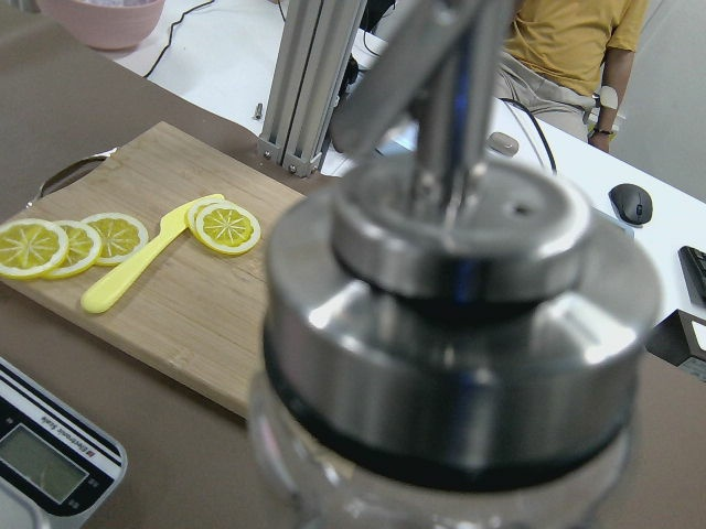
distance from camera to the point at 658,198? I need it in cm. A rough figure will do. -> 103 cm.
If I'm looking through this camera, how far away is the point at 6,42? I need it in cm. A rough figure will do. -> 58 cm.
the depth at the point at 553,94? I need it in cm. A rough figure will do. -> 163 cm.
